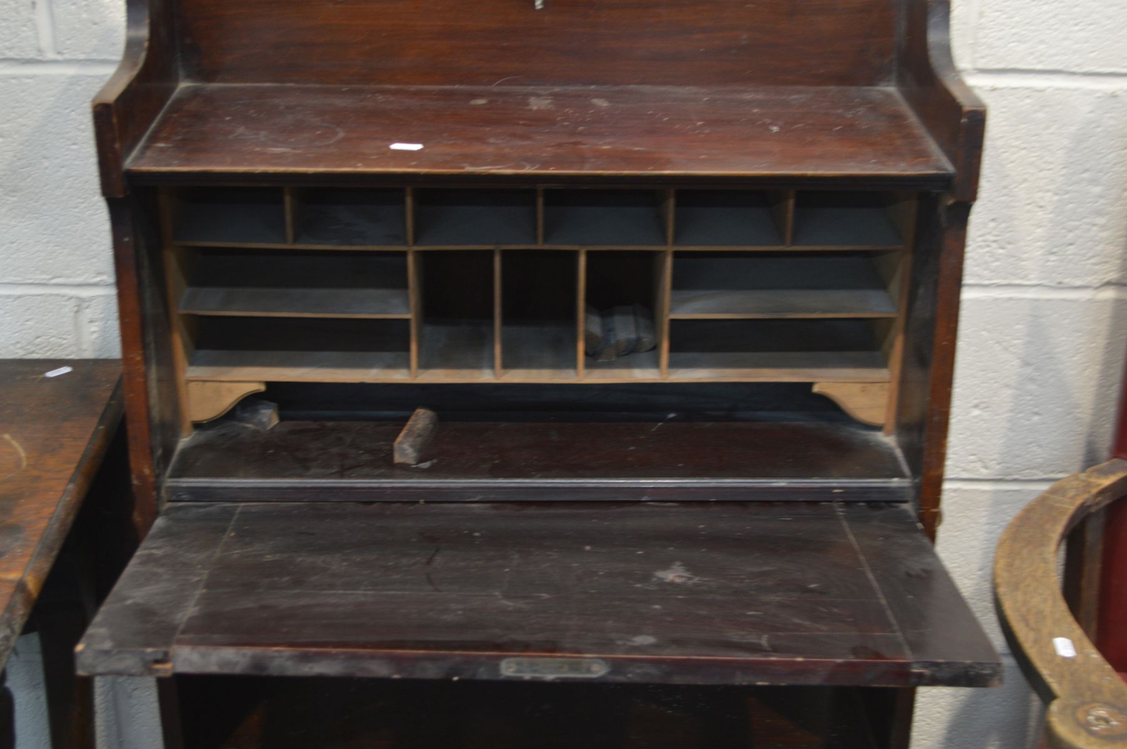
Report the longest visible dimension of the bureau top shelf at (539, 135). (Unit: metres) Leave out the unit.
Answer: 0.69
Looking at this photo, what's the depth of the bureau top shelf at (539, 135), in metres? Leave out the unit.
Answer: 1.40
